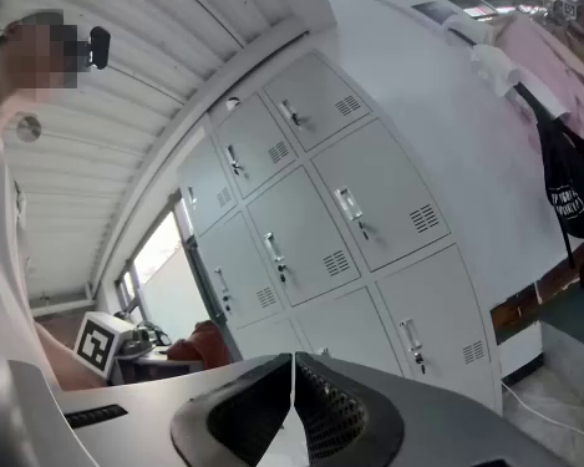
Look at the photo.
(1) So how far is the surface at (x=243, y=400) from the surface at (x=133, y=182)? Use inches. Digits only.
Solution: 104.8
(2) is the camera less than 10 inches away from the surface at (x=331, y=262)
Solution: no
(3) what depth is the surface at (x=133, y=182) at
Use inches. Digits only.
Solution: 72.7
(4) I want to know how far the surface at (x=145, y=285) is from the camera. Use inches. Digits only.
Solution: 95.8
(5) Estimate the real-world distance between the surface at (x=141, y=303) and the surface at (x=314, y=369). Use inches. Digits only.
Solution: 143.1
